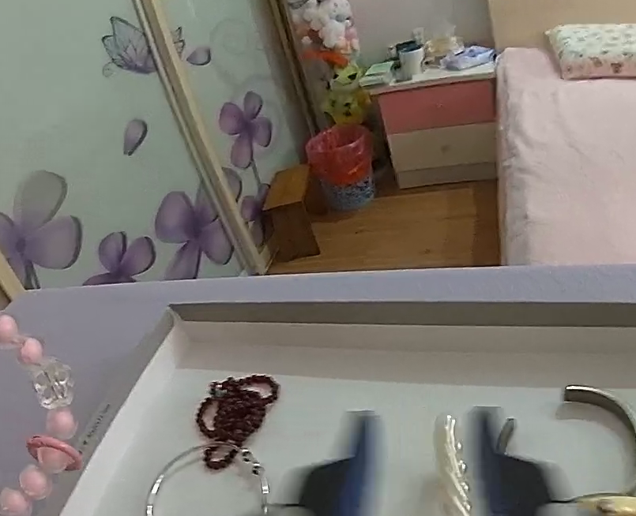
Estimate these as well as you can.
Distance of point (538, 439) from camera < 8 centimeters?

Nope

